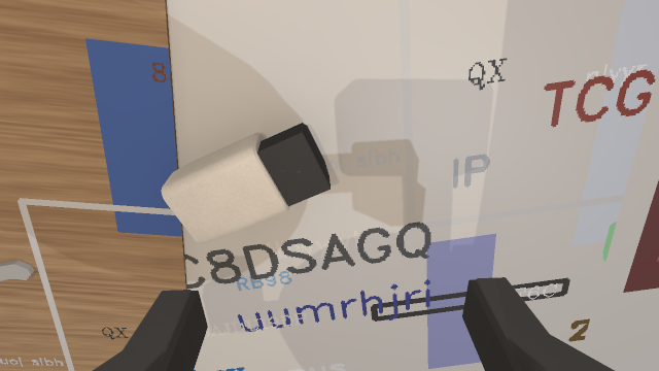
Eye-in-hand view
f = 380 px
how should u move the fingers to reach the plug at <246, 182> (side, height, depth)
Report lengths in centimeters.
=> 2.4cm to the left, 3.1cm up, 1.5cm forward
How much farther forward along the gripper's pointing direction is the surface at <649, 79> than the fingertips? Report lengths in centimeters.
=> approximately 3.7cm
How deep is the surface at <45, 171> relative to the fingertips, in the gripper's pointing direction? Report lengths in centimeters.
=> approximately 2.9cm
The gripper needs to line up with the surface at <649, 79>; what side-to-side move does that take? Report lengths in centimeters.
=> 9.7cm to the right
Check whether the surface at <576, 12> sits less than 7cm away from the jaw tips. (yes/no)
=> no
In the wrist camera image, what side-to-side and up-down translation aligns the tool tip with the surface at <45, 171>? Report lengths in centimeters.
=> 8.9cm to the left, 2.8cm up
